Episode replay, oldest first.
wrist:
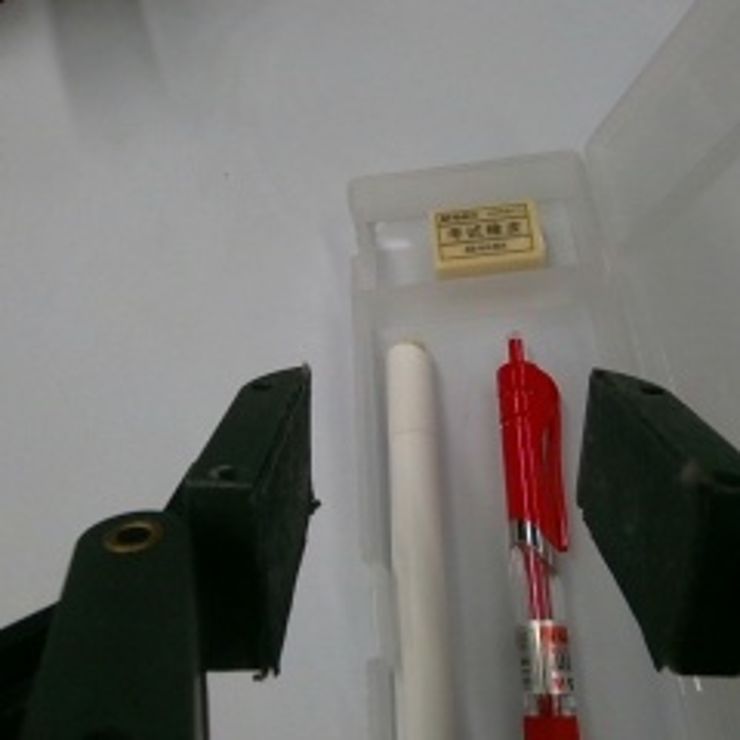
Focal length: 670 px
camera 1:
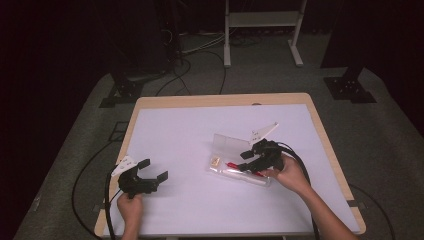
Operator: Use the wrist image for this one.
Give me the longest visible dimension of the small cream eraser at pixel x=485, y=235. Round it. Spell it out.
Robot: three centimetres
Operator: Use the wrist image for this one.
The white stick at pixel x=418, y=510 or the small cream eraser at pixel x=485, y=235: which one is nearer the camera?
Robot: the white stick
